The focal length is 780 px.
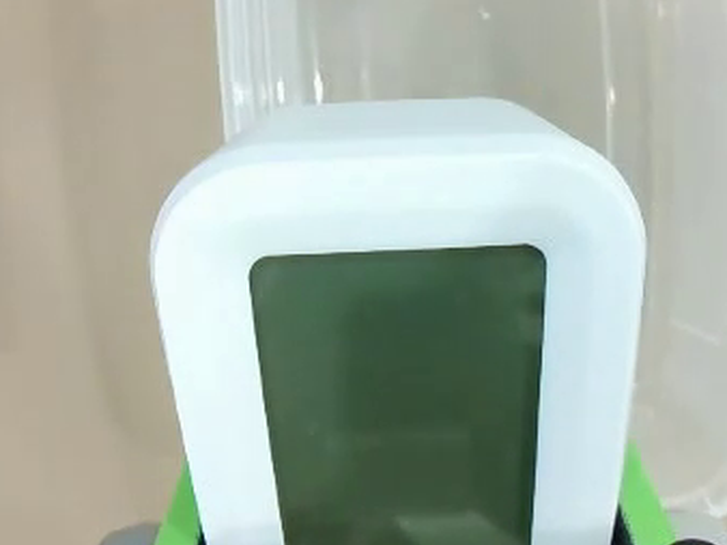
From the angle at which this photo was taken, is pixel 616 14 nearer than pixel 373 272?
No

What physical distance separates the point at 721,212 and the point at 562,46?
109mm

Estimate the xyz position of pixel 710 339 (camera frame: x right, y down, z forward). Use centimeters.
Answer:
(16.1, 3.2, 34.0)

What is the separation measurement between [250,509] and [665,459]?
28.8 centimetres

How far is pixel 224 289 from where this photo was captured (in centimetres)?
9.7

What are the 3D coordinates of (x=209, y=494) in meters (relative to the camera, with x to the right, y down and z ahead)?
(-0.022, 0.032, 0.108)

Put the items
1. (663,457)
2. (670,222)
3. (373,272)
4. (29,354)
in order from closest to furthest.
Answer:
(373,272)
(663,457)
(670,222)
(29,354)

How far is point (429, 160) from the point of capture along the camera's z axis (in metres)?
0.091

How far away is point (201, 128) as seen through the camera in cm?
37.1

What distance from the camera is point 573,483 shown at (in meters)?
0.107

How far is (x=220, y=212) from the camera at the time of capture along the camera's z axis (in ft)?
0.305

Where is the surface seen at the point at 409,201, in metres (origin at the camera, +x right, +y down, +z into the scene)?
(0.005, -0.008, 0.093)

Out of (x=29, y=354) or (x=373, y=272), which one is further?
(x=29, y=354)

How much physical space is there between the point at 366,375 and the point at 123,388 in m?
0.339

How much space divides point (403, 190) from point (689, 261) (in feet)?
1.000

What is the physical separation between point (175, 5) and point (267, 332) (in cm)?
30.0

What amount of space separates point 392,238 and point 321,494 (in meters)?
0.039

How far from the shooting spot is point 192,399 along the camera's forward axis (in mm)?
103

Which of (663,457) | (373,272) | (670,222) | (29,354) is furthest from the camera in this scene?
(29,354)

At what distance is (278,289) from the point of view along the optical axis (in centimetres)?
9.7

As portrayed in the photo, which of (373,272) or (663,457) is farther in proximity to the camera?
(663,457)

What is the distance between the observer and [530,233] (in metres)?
0.094

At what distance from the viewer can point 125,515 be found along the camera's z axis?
43.2 centimetres
